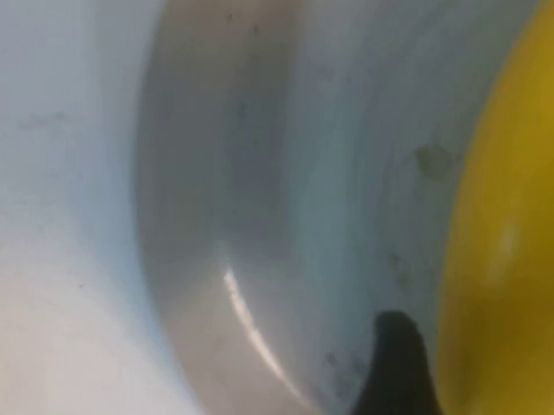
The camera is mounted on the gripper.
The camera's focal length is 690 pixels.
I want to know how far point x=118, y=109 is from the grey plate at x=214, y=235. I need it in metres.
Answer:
0.034 metres
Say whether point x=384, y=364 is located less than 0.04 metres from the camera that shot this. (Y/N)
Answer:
N
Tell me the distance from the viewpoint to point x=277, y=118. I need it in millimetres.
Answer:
146 millimetres
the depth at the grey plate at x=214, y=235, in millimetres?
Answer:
155 millimetres
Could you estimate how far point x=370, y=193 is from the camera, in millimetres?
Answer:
151 millimetres
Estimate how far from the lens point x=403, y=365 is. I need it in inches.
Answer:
3.8 inches
